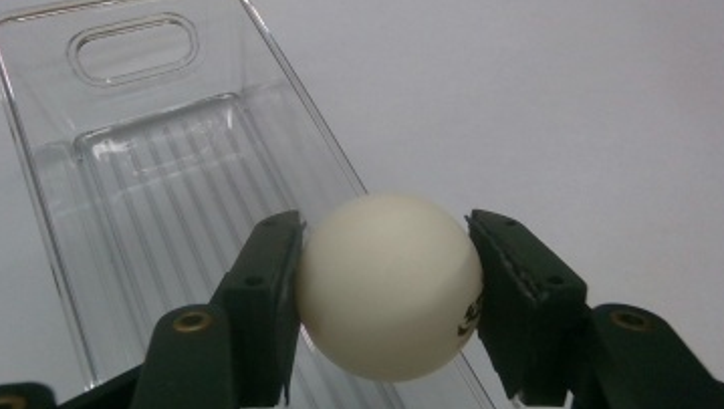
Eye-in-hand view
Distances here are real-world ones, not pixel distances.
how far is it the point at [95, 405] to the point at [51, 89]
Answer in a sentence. distance from the point at [95, 405] to the point at [51, 89] is roughly 185 mm
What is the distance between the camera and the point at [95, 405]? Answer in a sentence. The distance from the camera to the point at [95, 405] is 64 mm.
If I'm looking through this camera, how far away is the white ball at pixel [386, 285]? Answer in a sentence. The camera depth at the white ball at pixel [386, 285] is 71 mm.
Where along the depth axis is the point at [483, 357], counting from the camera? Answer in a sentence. The camera sees the point at [483, 357] at a depth of 213 mm.
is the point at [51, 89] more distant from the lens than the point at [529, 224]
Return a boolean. False
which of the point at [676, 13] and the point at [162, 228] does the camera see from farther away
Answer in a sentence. In this photo, of the point at [676, 13] and the point at [162, 228], the more distant one is the point at [676, 13].
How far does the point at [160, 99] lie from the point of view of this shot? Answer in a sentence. As far as I can tell, the point at [160, 99] is 240 mm from the camera.
